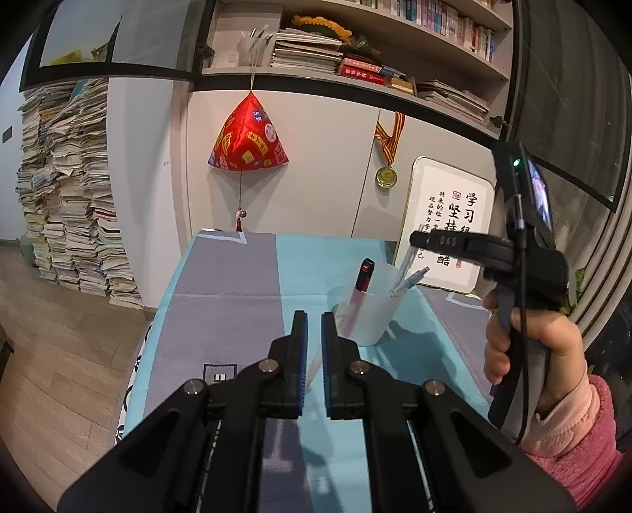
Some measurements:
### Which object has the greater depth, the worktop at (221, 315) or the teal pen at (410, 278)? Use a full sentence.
Of the worktop at (221, 315) and the teal pen at (410, 278), the one sitting further away is the worktop.

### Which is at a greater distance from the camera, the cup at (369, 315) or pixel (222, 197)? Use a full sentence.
Out of the cup at (369, 315) and pixel (222, 197), the one further from the camera is pixel (222, 197).

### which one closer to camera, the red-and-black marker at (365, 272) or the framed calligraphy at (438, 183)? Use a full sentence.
Depth-wise, of the red-and-black marker at (365, 272) and the framed calligraphy at (438, 183), the nearer is the red-and-black marker.

